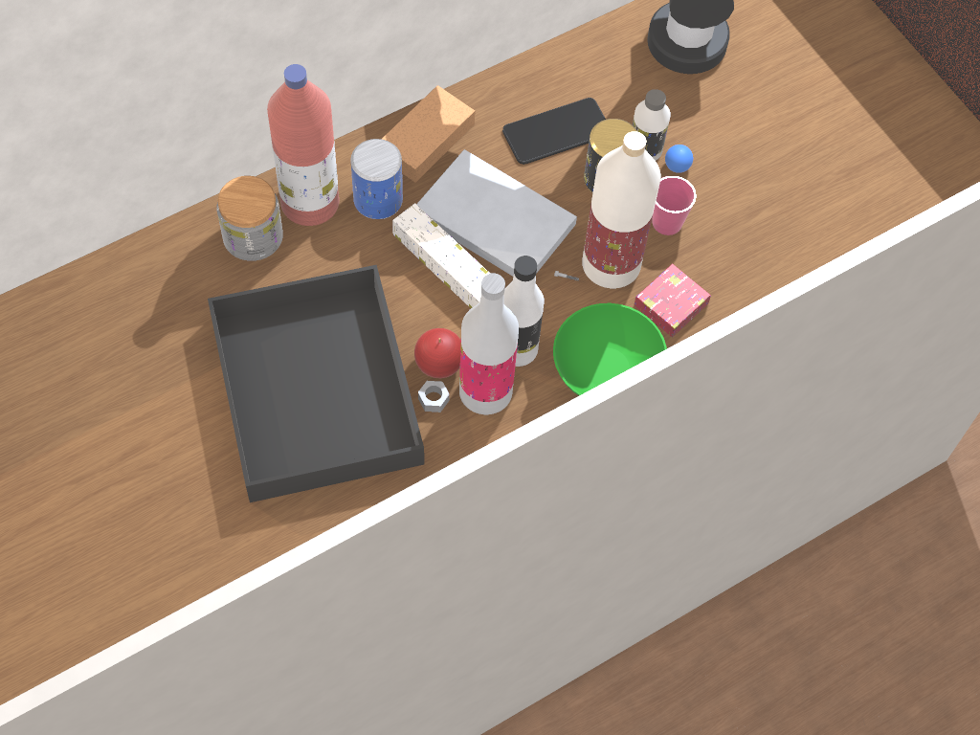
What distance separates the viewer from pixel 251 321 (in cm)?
237.2

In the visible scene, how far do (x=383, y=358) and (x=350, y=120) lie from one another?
0.863 meters

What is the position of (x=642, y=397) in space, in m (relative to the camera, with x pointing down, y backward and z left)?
(0.036, -1.952, -0.181)

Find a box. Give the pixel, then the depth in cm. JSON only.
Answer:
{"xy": [672, 300], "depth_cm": 238.4}

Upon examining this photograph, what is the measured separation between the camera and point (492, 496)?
1.944 metres

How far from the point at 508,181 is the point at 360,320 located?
317mm

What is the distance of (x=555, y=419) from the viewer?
1.876 meters

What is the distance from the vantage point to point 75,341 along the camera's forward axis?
2351 millimetres

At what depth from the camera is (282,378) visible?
2331 millimetres

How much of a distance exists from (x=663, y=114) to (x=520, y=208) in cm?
25.4

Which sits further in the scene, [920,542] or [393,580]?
[920,542]

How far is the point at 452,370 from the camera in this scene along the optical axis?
2306 millimetres

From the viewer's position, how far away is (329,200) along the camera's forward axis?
2420 millimetres

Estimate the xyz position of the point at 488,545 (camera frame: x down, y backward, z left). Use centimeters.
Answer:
(22.7, -208.8, 0.2)

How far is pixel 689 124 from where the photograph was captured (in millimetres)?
2562

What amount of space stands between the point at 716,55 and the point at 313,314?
0.767 m

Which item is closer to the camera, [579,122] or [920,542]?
[579,122]

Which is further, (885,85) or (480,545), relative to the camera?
(885,85)

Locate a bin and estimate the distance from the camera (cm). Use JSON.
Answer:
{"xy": [315, 383], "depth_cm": 232.9}
